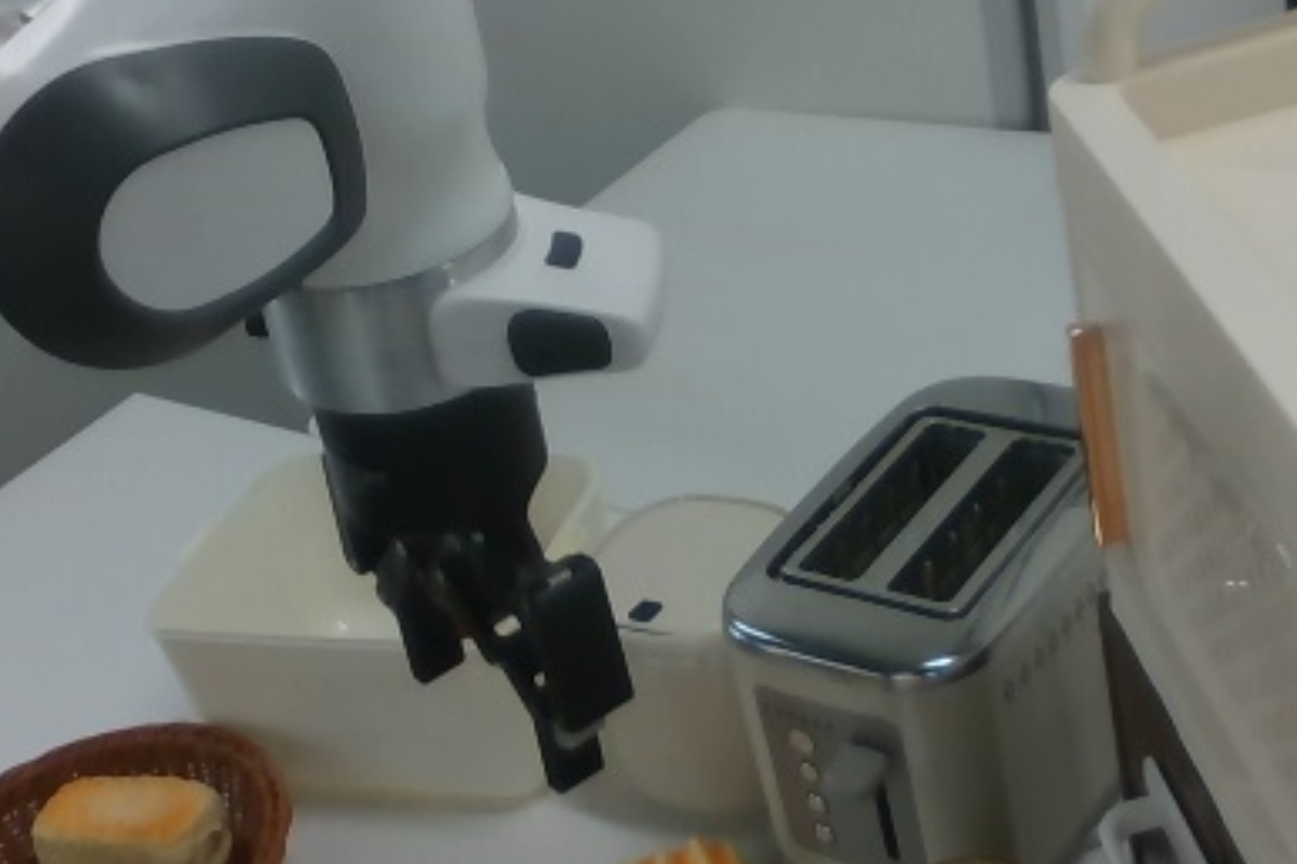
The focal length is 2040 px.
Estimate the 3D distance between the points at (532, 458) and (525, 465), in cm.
0.4
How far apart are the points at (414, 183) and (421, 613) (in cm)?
22.8
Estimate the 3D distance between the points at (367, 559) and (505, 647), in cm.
10.1
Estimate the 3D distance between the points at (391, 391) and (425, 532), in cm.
6.0
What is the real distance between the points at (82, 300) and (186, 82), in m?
0.064
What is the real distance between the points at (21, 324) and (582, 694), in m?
0.239
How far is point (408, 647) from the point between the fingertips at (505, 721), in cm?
5.0
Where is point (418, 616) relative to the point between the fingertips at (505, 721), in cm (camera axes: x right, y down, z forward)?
-3.4, -3.9, 1.1
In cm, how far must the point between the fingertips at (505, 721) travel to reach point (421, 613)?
5.3
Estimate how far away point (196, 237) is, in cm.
54.7
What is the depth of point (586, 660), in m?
0.686
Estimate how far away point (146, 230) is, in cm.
53.8
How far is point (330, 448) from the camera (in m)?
0.675
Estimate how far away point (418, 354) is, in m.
0.632
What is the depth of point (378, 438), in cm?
65.8
